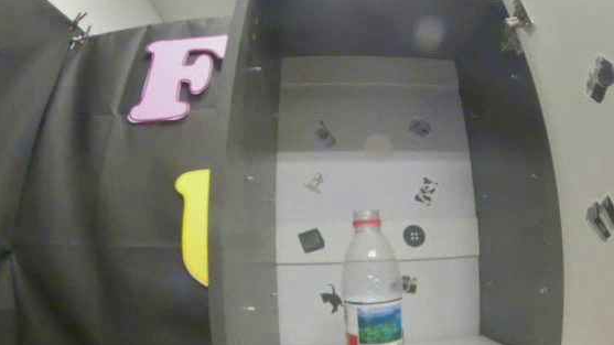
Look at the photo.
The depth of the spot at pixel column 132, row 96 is 0.94 meters.
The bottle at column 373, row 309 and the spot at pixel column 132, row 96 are 0.96 meters apart.
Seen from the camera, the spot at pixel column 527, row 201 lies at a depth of 0.41 meters.
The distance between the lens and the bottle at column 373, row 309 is 0.32 meters.
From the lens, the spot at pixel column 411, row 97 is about 0.69 meters away.
